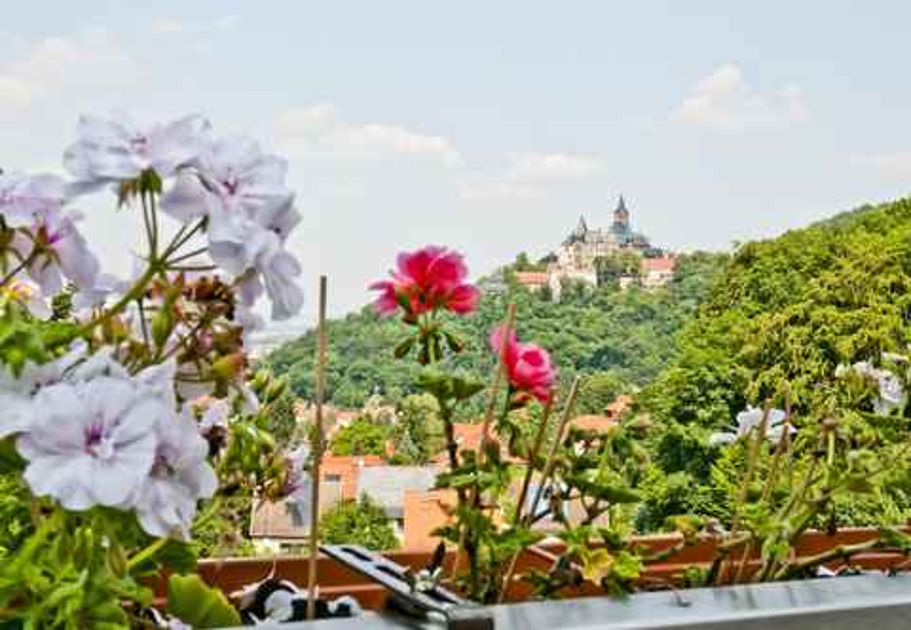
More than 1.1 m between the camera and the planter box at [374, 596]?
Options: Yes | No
Yes
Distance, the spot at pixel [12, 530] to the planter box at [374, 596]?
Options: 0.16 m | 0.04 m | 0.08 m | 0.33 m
0.33 m
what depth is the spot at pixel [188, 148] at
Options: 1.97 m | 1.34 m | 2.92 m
1.34 m
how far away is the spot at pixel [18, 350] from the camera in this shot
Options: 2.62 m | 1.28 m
1.28 m
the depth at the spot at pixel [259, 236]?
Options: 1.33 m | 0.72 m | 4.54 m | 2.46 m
1.33 m
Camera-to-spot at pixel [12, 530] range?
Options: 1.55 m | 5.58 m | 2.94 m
1.55 m
